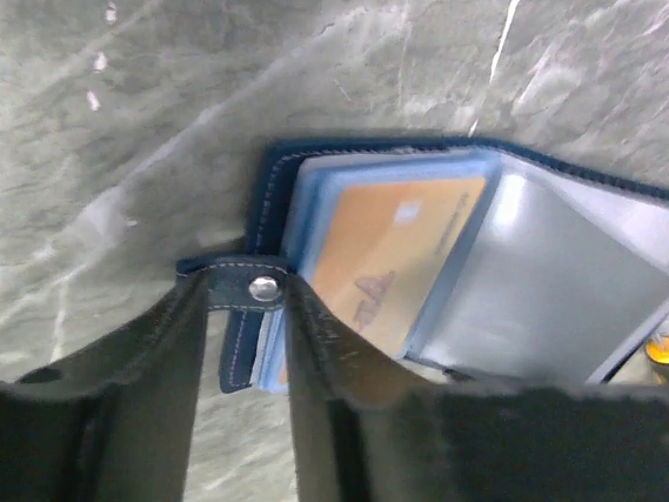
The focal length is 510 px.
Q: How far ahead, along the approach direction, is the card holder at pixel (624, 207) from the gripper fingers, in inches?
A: 1.9 inches
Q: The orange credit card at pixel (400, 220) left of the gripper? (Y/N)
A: N
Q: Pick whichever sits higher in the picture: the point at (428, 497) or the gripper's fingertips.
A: the gripper's fingertips
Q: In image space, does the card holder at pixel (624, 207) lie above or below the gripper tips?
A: above
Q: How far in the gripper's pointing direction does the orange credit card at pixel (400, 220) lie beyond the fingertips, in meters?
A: 0.016 meters
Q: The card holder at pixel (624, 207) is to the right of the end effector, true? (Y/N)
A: Y
